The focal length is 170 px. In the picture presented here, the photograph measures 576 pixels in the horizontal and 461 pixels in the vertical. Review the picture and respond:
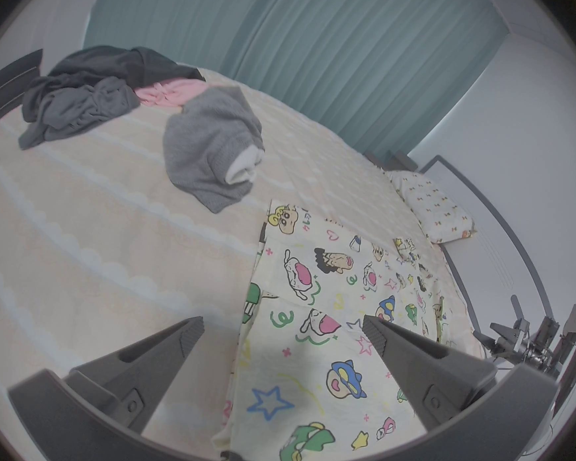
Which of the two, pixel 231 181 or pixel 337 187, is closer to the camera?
pixel 231 181

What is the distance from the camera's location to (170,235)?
14.4 cm

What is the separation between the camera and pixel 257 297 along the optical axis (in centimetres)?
14.9

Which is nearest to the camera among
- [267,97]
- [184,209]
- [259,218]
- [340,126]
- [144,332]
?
[144,332]

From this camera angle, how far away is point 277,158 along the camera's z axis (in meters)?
0.354

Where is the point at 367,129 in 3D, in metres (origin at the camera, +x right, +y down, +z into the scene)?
(0.715, -0.903, 1.336)

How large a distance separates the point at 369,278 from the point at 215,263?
0.750 feet

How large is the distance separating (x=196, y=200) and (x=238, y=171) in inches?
2.39

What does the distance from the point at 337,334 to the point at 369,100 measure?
165.1cm

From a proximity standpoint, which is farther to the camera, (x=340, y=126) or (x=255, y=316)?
(x=340, y=126)

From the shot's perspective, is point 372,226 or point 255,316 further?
point 372,226

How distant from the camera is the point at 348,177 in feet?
1.835

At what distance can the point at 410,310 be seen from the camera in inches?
10.73

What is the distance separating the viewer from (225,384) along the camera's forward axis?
9.4cm

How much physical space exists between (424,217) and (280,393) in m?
1.094

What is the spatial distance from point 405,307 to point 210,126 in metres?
0.421

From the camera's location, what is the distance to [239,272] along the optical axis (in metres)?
0.160

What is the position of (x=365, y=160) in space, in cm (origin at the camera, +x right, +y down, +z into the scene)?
(54.8, -49.1, 110.1)

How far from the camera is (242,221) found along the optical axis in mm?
202

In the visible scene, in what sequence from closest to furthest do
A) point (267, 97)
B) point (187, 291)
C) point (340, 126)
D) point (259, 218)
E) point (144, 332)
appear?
point (144, 332) < point (187, 291) < point (259, 218) < point (267, 97) < point (340, 126)

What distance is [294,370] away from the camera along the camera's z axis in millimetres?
110

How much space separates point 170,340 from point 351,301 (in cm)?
20.6

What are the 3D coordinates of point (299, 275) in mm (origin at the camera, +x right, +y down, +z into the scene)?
(13, 50, 187)
